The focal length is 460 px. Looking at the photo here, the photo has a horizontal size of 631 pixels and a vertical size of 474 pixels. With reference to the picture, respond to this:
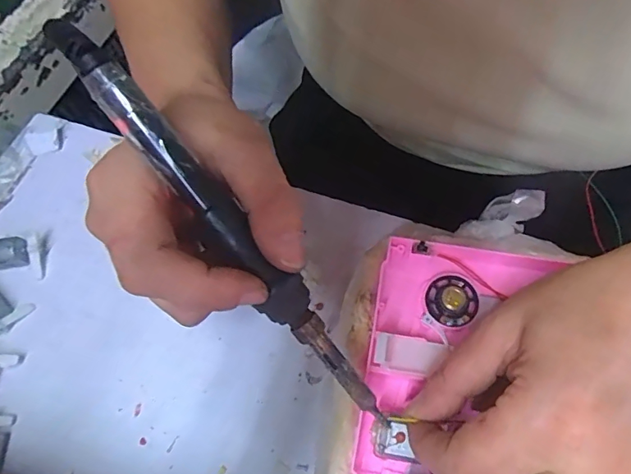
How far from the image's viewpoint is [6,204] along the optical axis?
0.343 m

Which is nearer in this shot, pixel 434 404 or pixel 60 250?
pixel 434 404

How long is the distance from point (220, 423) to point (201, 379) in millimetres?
28

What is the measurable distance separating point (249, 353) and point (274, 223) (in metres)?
0.128

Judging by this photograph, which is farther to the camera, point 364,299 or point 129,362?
point 129,362

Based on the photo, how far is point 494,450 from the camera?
0.486 feet

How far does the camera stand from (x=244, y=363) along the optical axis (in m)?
0.277

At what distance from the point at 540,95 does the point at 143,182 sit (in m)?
0.183

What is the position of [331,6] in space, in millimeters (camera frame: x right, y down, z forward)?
(10, -117, 237)

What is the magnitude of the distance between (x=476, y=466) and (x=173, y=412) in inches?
7.03

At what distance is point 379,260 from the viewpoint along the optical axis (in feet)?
0.839

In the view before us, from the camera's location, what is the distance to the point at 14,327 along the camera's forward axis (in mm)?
299

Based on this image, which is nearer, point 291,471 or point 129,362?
point 291,471

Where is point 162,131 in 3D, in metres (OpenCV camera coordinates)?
(-0.054, -0.038, 0.174)

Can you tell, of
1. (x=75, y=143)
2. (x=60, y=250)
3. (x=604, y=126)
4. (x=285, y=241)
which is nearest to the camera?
(x=285, y=241)

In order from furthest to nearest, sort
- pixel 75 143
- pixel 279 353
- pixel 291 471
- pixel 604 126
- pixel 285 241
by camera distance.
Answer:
pixel 75 143 → pixel 279 353 → pixel 291 471 → pixel 604 126 → pixel 285 241

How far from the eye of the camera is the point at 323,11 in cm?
24.3

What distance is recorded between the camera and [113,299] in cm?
30.4

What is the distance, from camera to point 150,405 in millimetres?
272

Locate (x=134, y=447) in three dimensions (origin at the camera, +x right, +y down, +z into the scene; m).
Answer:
(-0.097, 0.115, 0.262)

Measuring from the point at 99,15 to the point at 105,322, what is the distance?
0.302 meters

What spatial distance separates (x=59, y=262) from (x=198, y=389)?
0.131 m

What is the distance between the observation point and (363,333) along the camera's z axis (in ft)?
0.768
